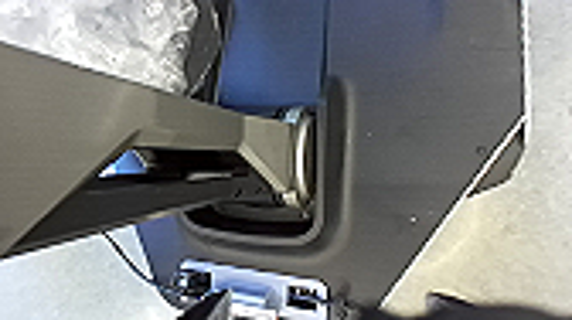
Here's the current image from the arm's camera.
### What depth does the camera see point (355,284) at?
37 cm

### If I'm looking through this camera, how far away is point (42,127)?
12 cm

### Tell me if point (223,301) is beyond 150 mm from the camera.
no

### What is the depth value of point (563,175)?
55 cm

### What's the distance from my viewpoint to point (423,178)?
35 cm

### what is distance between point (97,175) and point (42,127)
3 cm

